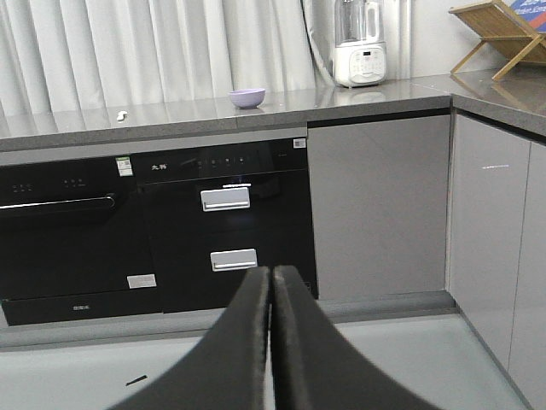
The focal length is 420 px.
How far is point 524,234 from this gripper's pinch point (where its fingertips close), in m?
1.08

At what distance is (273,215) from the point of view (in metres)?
1.43

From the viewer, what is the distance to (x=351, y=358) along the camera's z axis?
73 mm

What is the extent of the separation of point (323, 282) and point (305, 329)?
1.48m

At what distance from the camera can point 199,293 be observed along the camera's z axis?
60.76 inches

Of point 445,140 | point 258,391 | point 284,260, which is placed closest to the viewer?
point 258,391

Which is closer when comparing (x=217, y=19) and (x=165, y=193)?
(x=165, y=193)

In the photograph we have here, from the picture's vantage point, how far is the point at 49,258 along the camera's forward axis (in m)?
1.50

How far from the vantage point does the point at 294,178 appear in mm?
1389

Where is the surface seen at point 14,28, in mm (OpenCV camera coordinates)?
(-1035, -665, 1728)

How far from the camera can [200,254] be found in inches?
58.67

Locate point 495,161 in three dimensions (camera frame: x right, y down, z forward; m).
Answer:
(0.578, -0.083, 1.108)

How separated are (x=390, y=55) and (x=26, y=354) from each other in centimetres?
186.5

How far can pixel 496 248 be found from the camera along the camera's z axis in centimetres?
115.7

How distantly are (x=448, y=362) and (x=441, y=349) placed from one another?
0.06m

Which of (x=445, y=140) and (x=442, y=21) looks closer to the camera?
(x=445, y=140)

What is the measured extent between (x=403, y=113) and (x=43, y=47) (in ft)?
4.79

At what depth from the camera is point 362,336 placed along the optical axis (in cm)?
155.3

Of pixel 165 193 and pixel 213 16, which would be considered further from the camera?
pixel 213 16

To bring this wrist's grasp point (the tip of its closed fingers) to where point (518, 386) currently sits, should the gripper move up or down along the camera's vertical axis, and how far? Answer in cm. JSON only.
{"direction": "down", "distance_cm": 48.5}

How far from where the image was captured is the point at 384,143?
134.7cm

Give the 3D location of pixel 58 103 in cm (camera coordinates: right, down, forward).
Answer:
(-91.8, -38.5, 184.8)

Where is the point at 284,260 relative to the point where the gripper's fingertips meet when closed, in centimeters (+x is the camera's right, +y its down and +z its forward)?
(4.5, 20.5, 136.7)

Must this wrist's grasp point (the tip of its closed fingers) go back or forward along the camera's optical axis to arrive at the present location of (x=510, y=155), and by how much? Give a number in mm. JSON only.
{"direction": "forward", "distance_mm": 907}

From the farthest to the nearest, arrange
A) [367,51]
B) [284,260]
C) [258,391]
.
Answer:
[367,51]
[284,260]
[258,391]

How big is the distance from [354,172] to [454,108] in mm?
357

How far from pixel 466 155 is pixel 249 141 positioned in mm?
654
